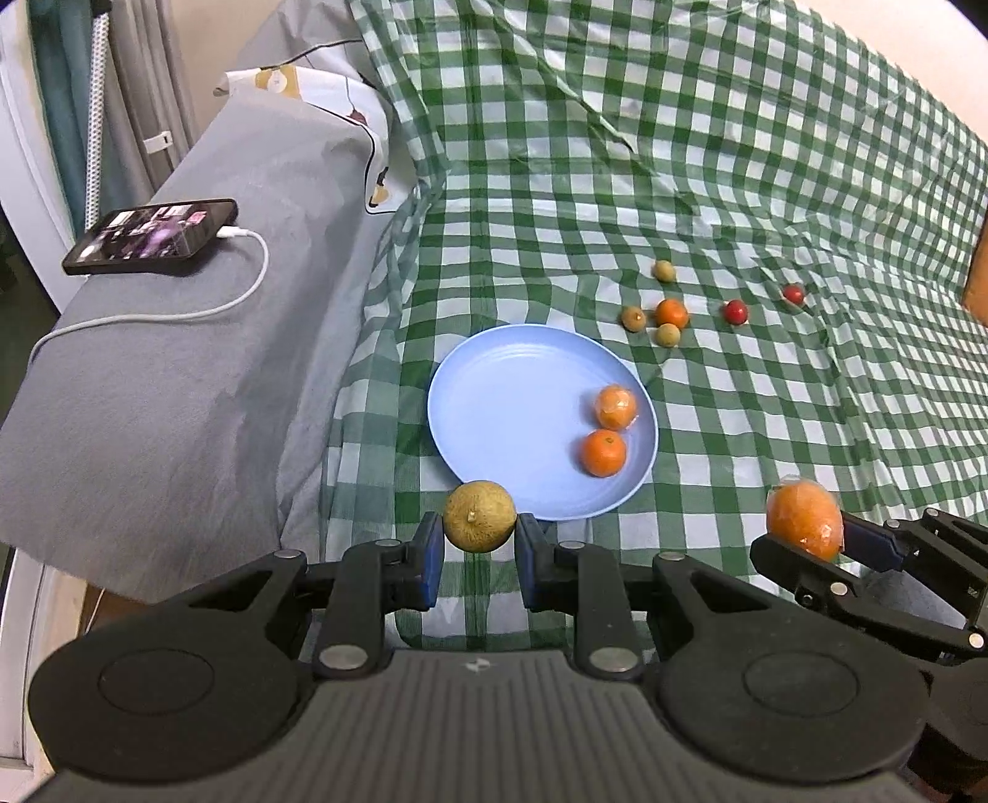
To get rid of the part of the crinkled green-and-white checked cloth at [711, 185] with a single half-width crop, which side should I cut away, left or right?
right

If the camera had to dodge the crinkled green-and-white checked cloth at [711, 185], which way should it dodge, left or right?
left

